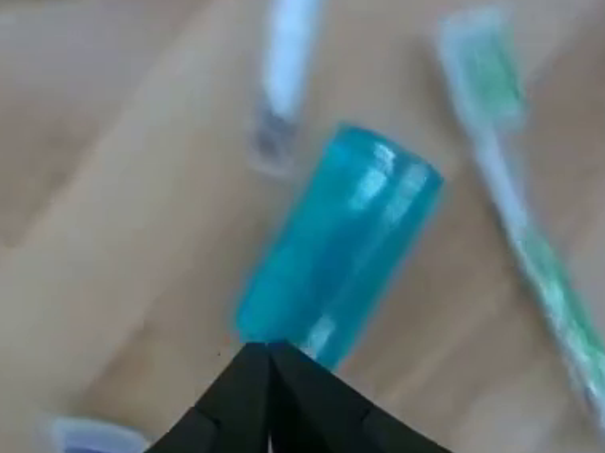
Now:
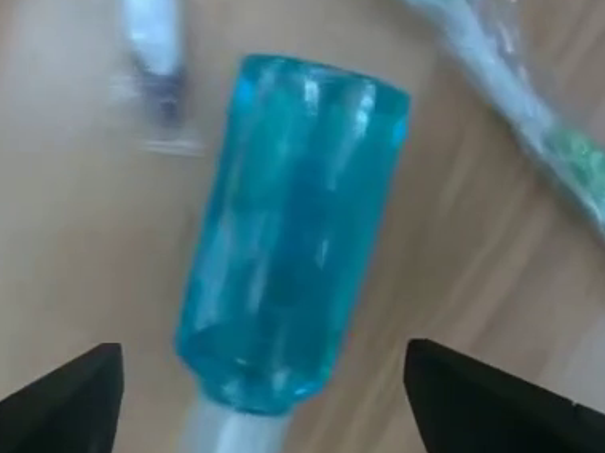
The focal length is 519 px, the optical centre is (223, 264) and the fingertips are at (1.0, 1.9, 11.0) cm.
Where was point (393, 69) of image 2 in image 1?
[436, 159]
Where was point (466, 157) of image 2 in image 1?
[467, 233]
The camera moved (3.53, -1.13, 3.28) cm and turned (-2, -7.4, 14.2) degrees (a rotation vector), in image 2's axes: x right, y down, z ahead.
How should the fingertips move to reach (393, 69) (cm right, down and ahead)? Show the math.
In image 1: (436, 159)
Lens distortion: small
With the camera's turn undone = (436, 159) rotated by (2, 7.4, -14.2) degrees = (483, 72)
Parallax in x = 483 − 393 = 90 px
Pixels from centre = 483 − 223 = 260 px
Depth = (focal length × move right − pixels from centre × move ahead) ÷ parallax = (519 × 3.53 − 260 × 3.28) ÷ 90 = (1832.07 − 852.8) ÷ 90 = 979.27 ÷ 90 = 10.9 cm
Right of the camera = (x − centre x) × depth ÷ focal length = (393 − 223) × 10.9 ÷ 519 = 3.6 cm
Down from the camera = (y − centre y) × depth ÷ focal length = (69 − 264) × 10.9 ÷ 519 = -4.1 cm
From the fingertips = (right, down, depth) − fingertips = (3.6, -4.1, 10.9) − (1.0, 1.9, 11.0) = (2.6, -6.0, -0.1) cm
Between the fingers? no
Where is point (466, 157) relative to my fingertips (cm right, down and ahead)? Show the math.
In image 1: (467, 233)
Lens distortion: small
With the camera's turn undone = (467, 233) rotated by (2, 7.4, -14.2) degrees = (536, 140)
Parallax in x = 536 − 466 = 70 px
Pixels from centre = 536 − 223 = 313 px
Depth = (focal length × move right − pixels from centre × move ahead) ÷ parallax = (519 × 3.53 − 313 × 3.28) ÷ 70 = (1832.07 − 1026.64) ÷ 70 = 805.43 ÷ 70 = 11.5 cm
Right of the camera = (x − centre x) × depth ÷ focal length = (466 − 223) × 11.5 ÷ 519 = 5.4 cm
Down from the camera = (y − centre y) × depth ÷ focal length = (157 − 264) × 11.5 ÷ 519 = -2.4 cm
From the fingertips = (right, down, depth) − fingertips = (5.4, -2.4, 11.5) − (1.0, 1.9, 11.0) = (4.4, -4.3, 0.5) cm
Between the fingers? no
